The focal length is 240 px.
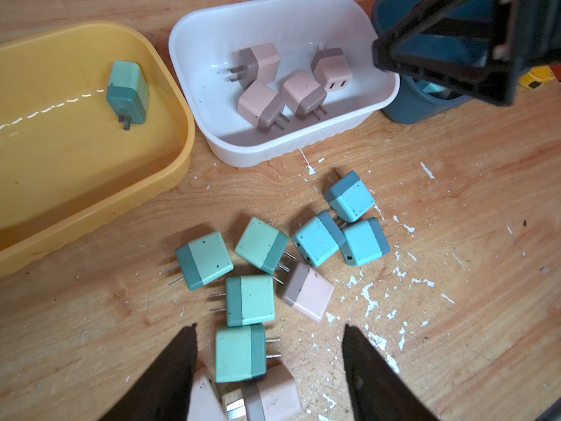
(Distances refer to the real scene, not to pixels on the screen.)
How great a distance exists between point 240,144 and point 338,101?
15.6cm

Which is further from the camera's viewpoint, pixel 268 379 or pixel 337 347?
pixel 337 347

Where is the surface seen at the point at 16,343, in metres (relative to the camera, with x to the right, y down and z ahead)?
(-0.230, 0.108, 0.195)

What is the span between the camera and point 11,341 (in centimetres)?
19.4

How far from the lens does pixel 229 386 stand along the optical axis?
0.745 ft

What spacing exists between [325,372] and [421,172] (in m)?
0.271

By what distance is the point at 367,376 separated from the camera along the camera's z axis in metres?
0.075

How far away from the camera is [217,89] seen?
0.294m

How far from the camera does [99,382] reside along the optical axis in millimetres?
203

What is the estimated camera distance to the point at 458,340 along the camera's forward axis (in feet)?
0.965

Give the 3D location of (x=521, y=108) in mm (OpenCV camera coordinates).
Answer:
(416, -166, 428)

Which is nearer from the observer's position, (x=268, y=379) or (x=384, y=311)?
(x=268, y=379)

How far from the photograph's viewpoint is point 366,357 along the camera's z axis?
7.8 cm

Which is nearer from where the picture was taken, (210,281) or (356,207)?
(210,281)

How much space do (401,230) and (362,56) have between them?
0.222m

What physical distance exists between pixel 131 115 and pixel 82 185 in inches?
3.37

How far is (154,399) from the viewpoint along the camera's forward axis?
2.47 inches

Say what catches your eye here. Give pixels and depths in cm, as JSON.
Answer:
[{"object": "single mint plug", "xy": [128, 89], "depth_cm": 22.6}]
